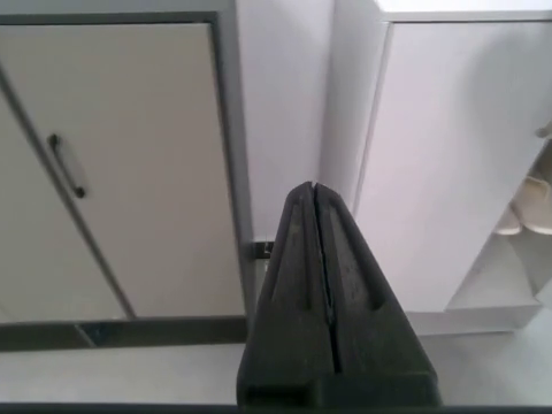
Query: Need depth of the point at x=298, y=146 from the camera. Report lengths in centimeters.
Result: 95.3 cm
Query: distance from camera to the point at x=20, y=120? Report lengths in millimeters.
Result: 522 mm
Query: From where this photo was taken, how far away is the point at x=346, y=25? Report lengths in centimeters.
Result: 62.8 cm
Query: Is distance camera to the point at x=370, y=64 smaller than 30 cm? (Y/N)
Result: N
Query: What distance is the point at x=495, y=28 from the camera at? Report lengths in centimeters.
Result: 44.6 cm
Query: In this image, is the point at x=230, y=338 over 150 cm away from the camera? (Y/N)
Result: N
